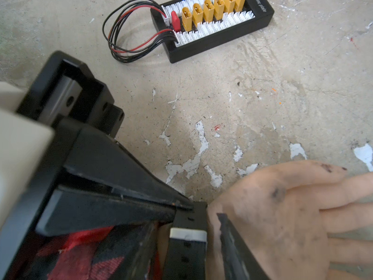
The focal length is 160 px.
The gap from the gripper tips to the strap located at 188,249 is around 1 cm.
